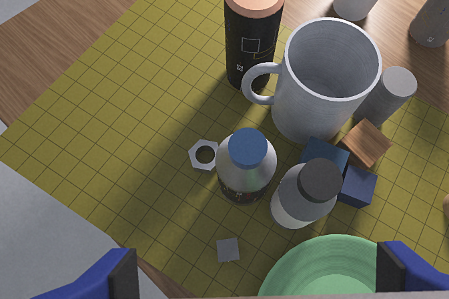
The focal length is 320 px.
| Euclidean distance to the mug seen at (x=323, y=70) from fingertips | 11.6 inches. |
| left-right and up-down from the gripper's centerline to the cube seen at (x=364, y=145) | 4.4 inches right and 0.7 inches up. |
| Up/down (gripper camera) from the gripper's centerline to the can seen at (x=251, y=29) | Up. |
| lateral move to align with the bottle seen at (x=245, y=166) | 0.3 inches left. |
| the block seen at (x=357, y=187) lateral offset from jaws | 4.0 inches right. |
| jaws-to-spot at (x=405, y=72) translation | 5.9 inches right, 3.6 inches up and 8.3 inches forward. |
